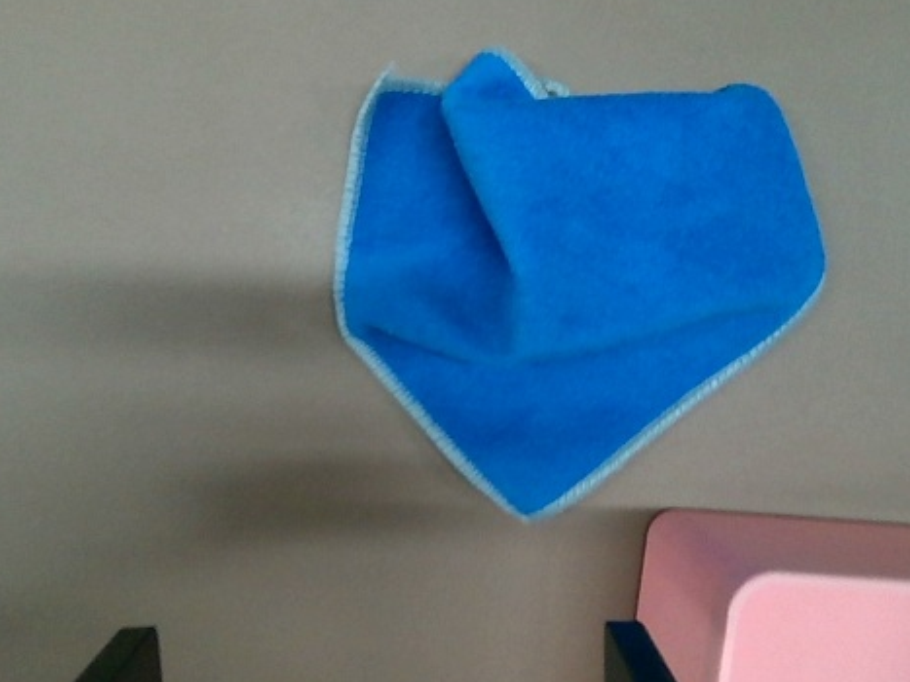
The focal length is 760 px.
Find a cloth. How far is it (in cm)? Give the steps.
Pixel: (575, 308)
Opposite edges: (375, 372), (733, 84)
Size in pixels = √((733 - 375)² + (372 - 84)²) = 459 px
True size ≈ 18.9 cm
Distance from the camera = focal length × true size / size in pixels = 760 × 18.9 / 459 = 31.3 cm
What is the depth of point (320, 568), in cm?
33.6
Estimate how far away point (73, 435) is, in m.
0.322
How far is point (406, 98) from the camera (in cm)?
31.7
